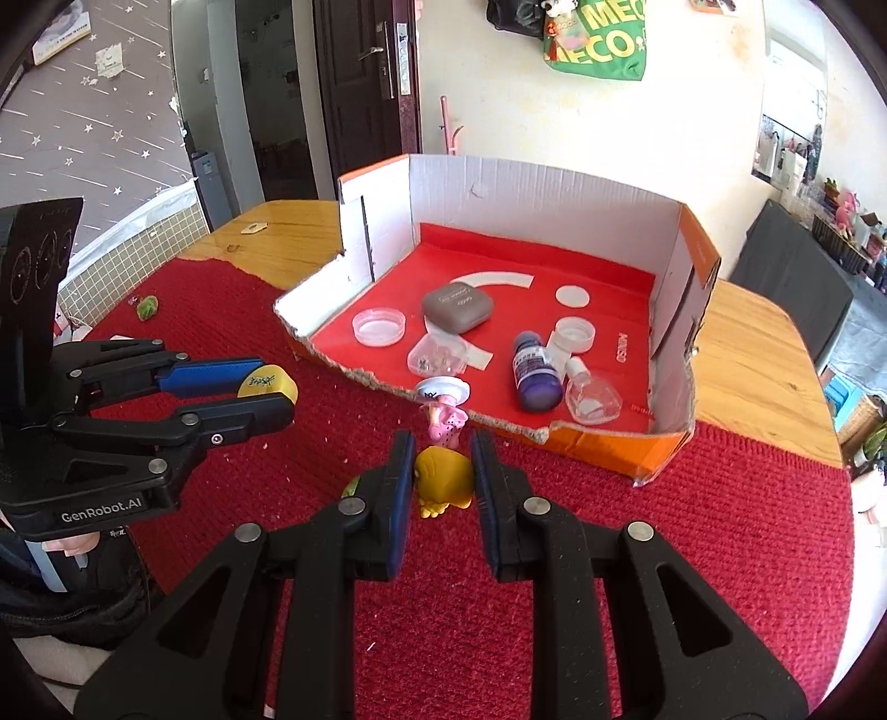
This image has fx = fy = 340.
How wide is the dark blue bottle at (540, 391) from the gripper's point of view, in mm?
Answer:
Approx. 25 mm.
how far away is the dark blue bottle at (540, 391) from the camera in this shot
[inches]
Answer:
Approx. 7.7 in.
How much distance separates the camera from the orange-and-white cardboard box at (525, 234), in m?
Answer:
Approx. 0.324 m.
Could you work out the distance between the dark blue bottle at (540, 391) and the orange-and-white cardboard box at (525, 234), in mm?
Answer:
Approx. 194 mm.
